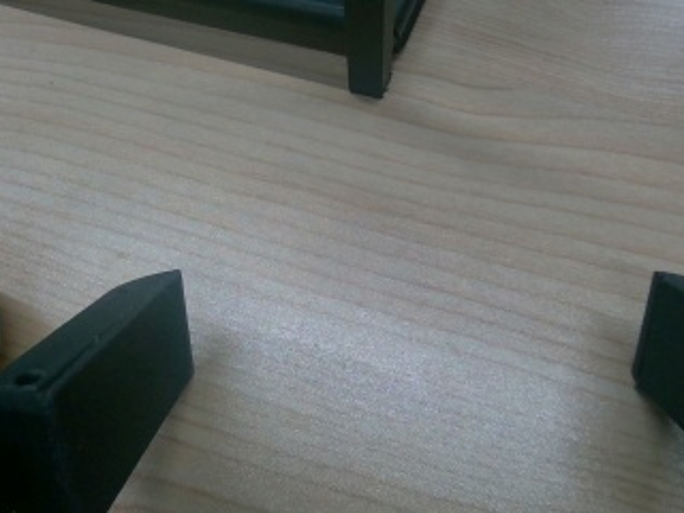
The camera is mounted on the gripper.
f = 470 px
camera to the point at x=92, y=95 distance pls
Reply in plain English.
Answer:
The point at x=92, y=95 has a depth from the camera of 14.7 centimeters.
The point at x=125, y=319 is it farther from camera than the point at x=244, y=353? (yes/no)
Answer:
No
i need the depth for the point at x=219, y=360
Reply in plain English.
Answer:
The depth of the point at x=219, y=360 is 10.7 centimeters.
